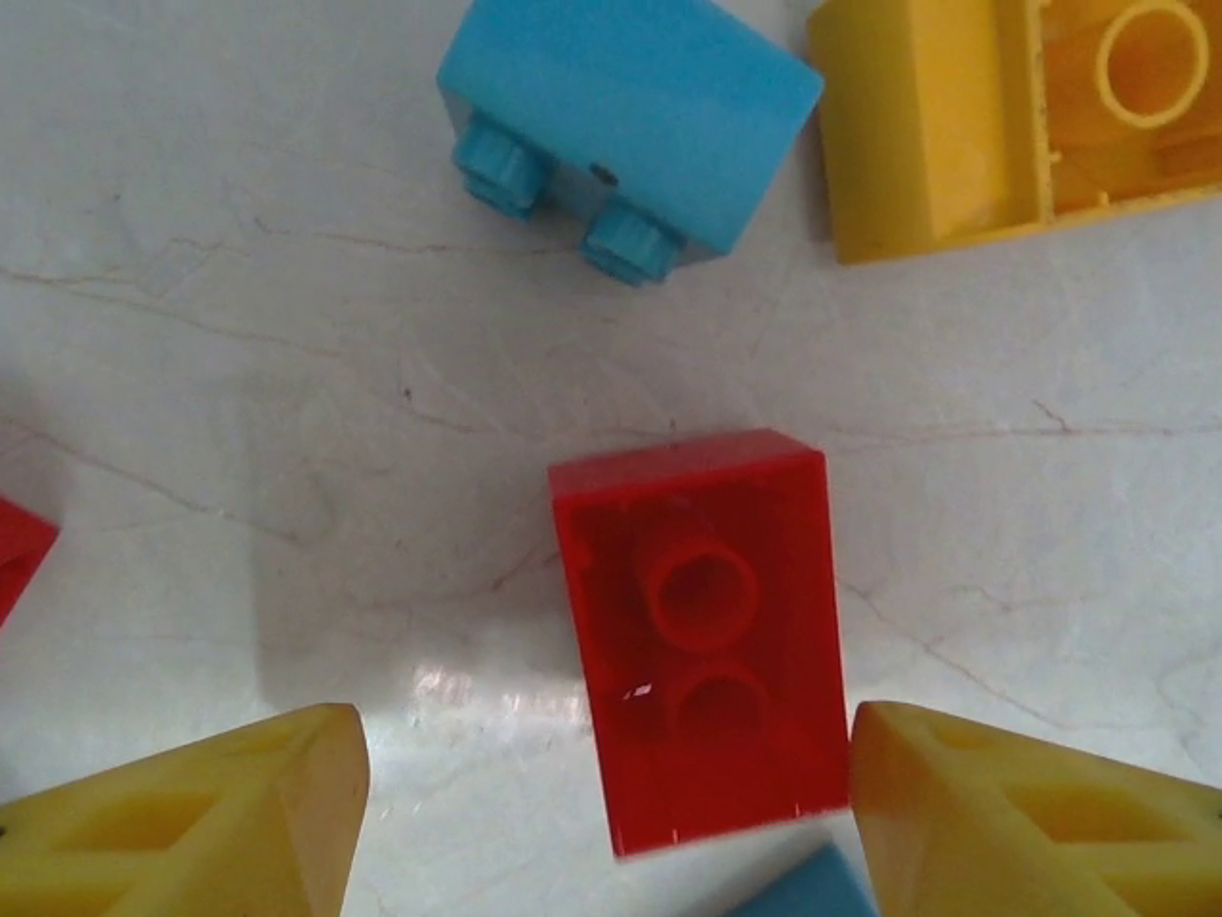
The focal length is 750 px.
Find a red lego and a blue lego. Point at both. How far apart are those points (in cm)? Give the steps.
Red lego: at (694, 543), depth ≈ 8.8 cm
Blue lego: at (638, 115), depth ≈ 6.9 cm
Difference in the image plane ≈ 4.2 cm
Depth difference = 8.8 - 6.9 = 1.9 cm
Distance = √(difference in the image plane² + depth difference²) = √(4.2² + 1.9²) = 4.6 cm
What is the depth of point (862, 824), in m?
0.090
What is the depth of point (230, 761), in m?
0.074
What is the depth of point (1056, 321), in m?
0.110
